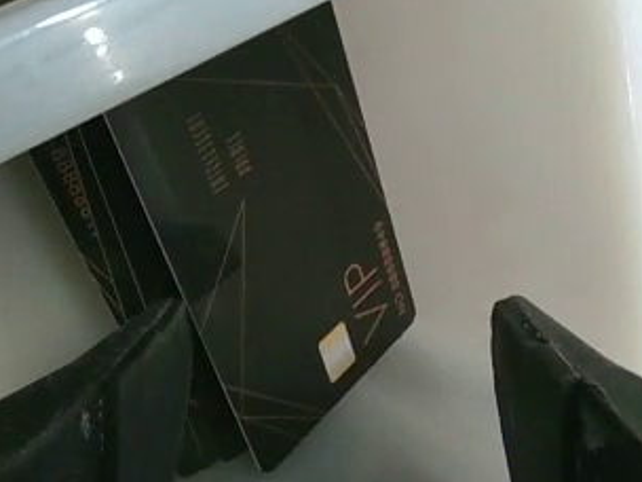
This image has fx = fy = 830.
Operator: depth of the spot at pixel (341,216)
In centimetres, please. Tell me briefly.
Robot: Estimated at 16.7 cm.
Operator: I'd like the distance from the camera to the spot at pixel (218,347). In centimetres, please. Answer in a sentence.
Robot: It's roughly 15.5 cm from the lens.
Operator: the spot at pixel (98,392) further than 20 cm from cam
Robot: No.
